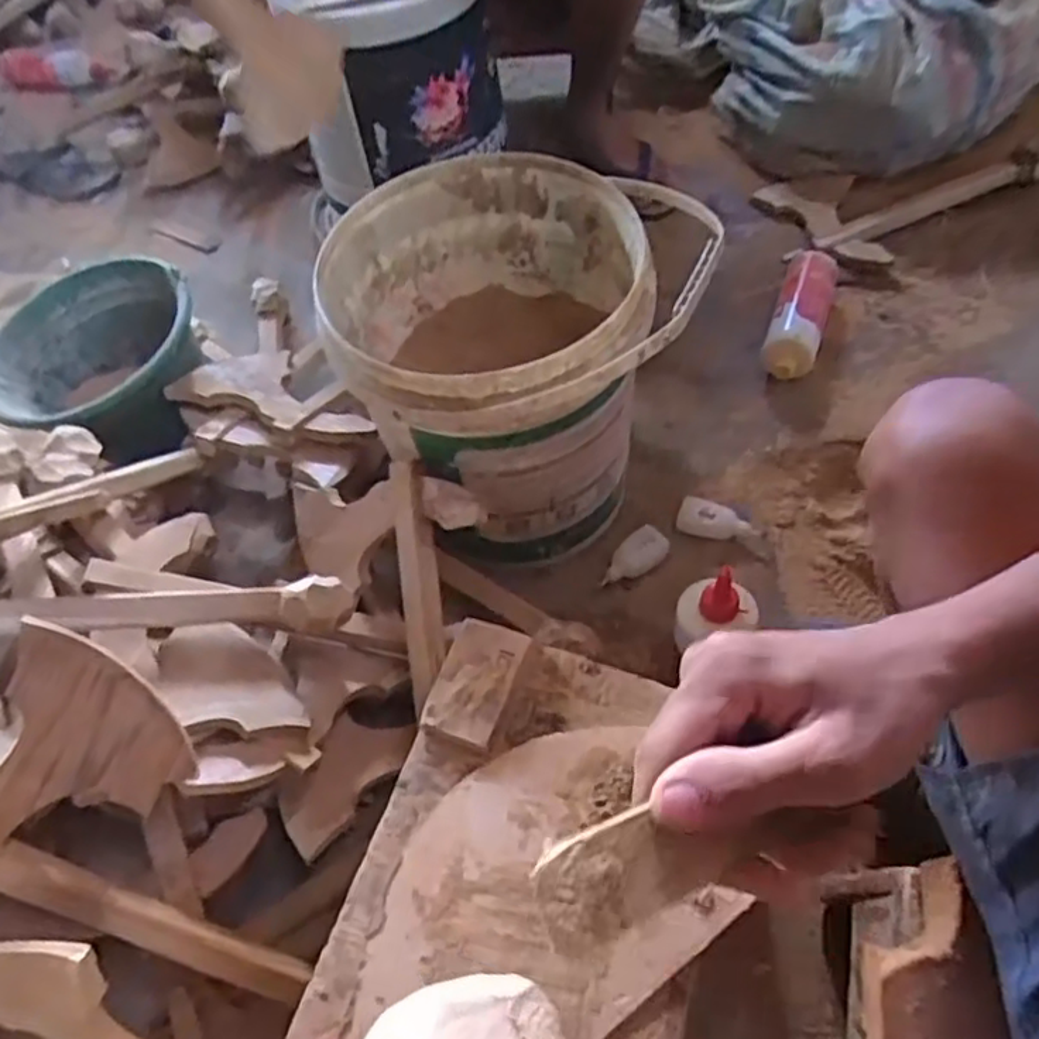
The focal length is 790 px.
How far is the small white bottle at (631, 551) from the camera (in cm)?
87.6
